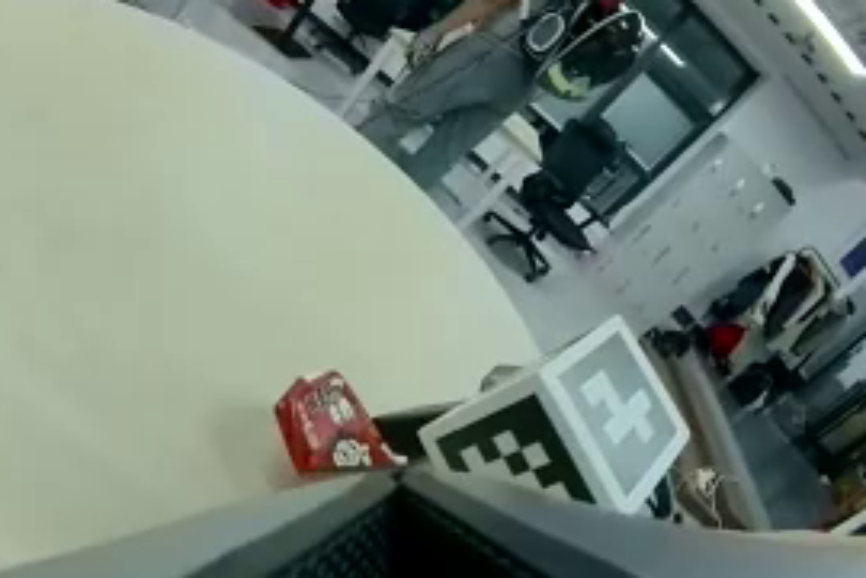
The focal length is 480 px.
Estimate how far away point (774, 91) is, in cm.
363.9
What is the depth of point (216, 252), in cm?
43.8
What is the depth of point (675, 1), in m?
3.86
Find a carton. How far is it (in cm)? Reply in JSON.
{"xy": [331, 425], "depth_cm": 31.5}
